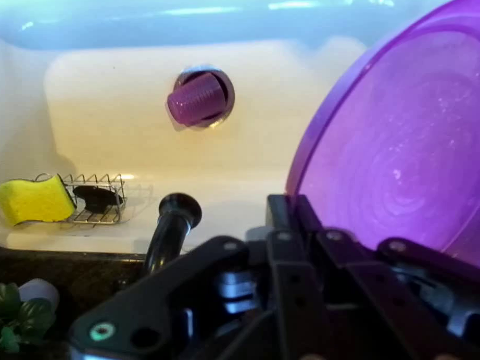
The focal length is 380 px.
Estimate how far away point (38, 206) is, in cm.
62.0
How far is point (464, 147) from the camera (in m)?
0.21
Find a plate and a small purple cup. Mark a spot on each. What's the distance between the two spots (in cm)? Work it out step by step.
Plate: at (417, 135), depth ≈ 19.7 cm
Small purple cup: at (196, 99), depth ≈ 66.9 cm
Gap in the image plane ≈ 18.4 cm
Depth gap = 66.9 - 19.7 = 47.2 cm
Total distance = sqrt(gap in the image plane^2 + depth gap^2) = sqrt(18.4^2 + 47.2^2) = 50.7 cm
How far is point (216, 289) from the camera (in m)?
0.12
